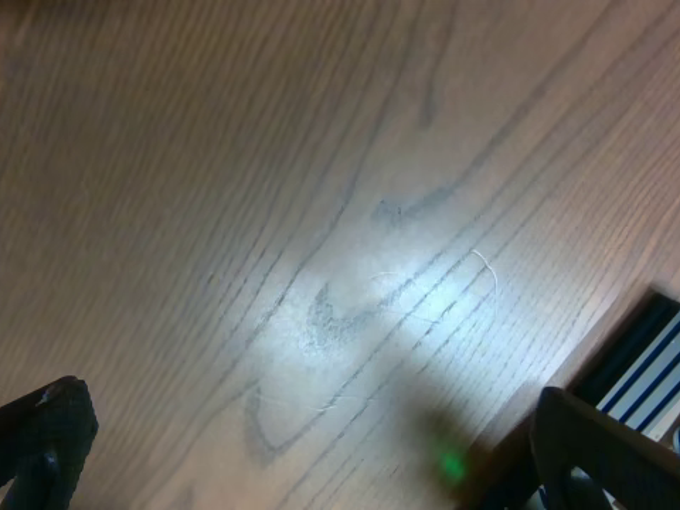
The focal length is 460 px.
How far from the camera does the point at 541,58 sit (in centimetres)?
24.3

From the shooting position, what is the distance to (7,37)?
7.04 inches

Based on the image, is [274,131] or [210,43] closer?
[210,43]

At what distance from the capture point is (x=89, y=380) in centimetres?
23.8

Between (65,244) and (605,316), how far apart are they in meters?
0.327

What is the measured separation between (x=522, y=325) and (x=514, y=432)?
87mm

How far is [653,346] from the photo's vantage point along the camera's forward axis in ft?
1.034

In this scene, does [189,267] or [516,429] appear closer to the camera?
[189,267]

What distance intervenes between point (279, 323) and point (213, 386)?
0.175 feet

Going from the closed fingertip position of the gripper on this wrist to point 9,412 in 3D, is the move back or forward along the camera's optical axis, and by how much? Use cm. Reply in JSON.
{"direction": "back", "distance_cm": 2.4}

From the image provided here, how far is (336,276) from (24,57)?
17.7 cm

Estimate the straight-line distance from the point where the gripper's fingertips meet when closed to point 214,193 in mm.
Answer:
153

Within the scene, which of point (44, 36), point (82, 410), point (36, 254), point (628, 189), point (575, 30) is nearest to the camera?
point (82, 410)

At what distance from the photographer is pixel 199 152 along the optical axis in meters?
0.214

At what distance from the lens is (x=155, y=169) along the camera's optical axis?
0.694 feet

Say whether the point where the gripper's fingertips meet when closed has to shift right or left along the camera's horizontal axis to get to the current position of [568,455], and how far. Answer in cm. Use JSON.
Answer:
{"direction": "right", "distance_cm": 4.8}

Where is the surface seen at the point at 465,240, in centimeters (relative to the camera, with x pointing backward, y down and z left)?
(-26.8, -0.8, -7.1)

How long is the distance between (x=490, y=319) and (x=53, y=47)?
0.893 ft

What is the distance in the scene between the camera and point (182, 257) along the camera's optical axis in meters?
0.229

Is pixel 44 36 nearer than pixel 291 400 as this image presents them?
Yes

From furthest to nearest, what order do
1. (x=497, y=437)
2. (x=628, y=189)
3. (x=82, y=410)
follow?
(x=497, y=437) → (x=628, y=189) → (x=82, y=410)

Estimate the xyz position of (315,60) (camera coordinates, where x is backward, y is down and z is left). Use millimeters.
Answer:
(-214, -91, 12)

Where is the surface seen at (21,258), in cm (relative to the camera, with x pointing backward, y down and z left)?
(-20.9, 0.2, 15.3)

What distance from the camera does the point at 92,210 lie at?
210 mm

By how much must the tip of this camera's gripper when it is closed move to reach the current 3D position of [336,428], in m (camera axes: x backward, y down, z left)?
(-0.197, 0.075, -0.005)

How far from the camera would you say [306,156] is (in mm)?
228

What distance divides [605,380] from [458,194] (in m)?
0.178
